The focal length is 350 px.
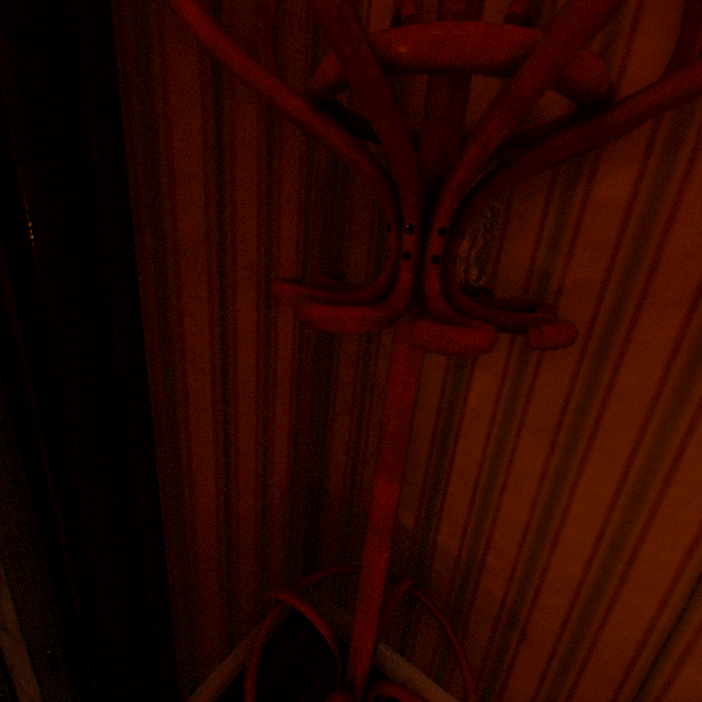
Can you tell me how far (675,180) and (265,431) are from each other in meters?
1.25

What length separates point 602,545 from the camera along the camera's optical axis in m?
0.92

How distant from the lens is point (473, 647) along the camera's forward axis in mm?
1235

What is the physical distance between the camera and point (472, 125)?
0.89m

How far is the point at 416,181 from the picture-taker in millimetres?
473

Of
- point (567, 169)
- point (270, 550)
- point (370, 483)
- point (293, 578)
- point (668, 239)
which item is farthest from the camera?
point (293, 578)

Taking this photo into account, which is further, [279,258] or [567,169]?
[279,258]

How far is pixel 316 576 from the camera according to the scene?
3.75 ft

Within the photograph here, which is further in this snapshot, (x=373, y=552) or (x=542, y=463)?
(x=542, y=463)

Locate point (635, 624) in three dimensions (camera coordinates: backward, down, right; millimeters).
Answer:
(-920, 717, 746)

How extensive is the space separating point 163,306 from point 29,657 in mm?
971

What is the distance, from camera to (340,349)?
4.22 feet

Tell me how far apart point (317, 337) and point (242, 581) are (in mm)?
984

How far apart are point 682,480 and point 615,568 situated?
1.00 feet

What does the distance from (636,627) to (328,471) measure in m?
1.03

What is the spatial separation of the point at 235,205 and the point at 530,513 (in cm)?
118

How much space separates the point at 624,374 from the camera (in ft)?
2.68

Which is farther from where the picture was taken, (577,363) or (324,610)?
(324,610)

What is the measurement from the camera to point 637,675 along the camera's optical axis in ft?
3.10

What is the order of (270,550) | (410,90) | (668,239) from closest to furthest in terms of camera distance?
(668,239)
(410,90)
(270,550)

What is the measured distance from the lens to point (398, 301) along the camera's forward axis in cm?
52

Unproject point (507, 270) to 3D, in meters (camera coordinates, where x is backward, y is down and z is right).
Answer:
(-0.91, -0.21, 0.41)

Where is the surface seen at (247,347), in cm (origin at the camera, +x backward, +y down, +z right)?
(-106, -1, -31)
